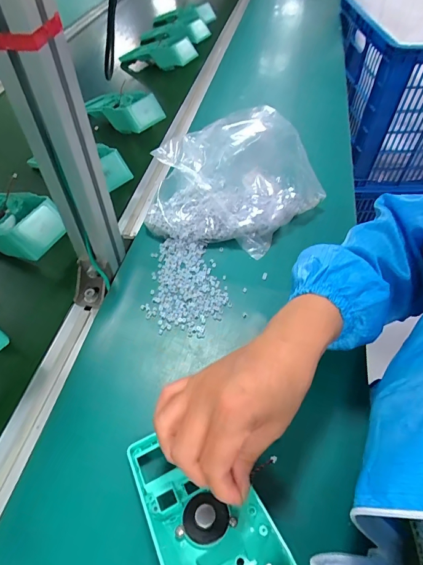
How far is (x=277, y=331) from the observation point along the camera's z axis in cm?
27.6

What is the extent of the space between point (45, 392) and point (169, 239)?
235 mm

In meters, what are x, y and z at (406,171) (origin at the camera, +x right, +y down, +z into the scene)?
(0.597, -0.341, 1.079)

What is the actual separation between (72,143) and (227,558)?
13.90 inches

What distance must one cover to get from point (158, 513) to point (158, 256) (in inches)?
11.32

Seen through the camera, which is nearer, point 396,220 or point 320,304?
point 320,304

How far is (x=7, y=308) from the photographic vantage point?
428 mm

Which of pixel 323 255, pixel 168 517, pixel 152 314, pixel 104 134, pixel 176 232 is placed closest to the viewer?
pixel 168 517

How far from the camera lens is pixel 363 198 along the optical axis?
1.134 meters

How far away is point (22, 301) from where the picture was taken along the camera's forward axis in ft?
1.430

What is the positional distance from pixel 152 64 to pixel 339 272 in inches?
31.57

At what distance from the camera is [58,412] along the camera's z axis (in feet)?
1.123

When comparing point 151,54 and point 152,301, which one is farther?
point 151,54

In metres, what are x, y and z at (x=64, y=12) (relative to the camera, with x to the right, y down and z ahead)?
(-0.474, -0.868, 1.133)

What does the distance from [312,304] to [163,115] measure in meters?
0.514

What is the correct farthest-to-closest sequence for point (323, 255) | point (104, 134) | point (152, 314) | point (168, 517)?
point (104, 134) > point (152, 314) > point (323, 255) > point (168, 517)

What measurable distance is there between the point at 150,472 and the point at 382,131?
1049 millimetres

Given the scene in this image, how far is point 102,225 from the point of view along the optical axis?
37.6 centimetres

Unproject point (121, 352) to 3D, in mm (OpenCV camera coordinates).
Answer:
(-97, 76, 380)

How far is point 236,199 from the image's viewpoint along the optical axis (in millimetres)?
480

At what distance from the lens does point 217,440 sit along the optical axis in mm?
228

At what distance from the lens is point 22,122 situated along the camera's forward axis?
0.287 m

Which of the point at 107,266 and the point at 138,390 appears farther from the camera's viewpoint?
the point at 107,266
